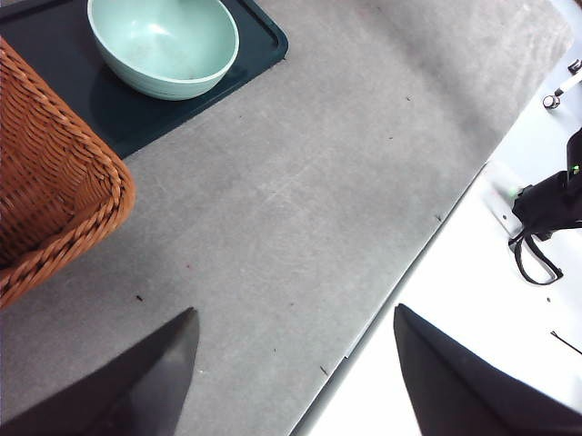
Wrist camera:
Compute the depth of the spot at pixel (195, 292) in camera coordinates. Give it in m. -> 0.328
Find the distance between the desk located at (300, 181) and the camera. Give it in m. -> 0.408
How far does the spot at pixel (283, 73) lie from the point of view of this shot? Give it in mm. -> 456
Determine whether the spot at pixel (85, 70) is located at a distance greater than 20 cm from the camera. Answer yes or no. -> yes
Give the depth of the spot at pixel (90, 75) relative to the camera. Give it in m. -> 0.363
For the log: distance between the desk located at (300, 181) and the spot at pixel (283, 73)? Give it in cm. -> 13.4
